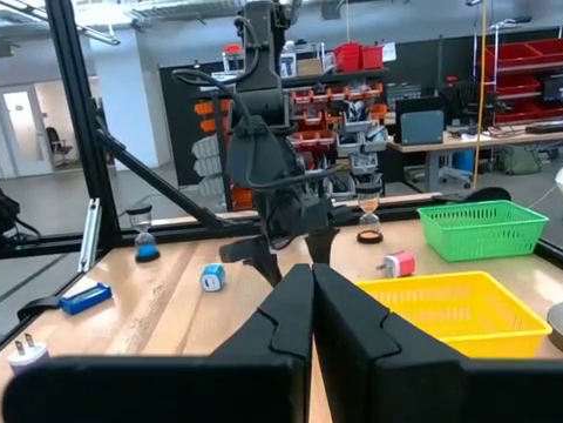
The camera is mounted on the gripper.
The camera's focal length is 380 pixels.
**Depth of pixel (377, 122) from the viewer (millimetres)? Just the number.**
2200

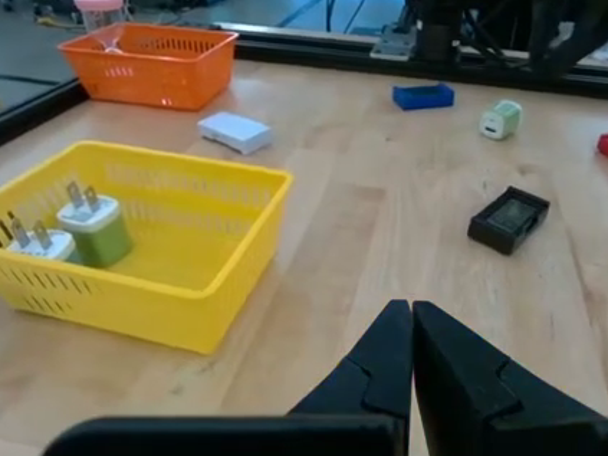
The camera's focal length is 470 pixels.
**Depth of pixel (79, 433) from the viewer (millimetres)? Just the number.**
38

